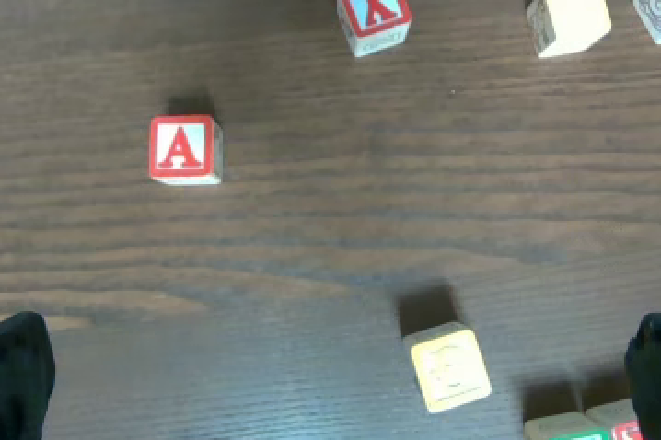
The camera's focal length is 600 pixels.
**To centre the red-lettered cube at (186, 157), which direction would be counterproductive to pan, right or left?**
right

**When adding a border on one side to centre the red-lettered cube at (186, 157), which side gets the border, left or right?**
left

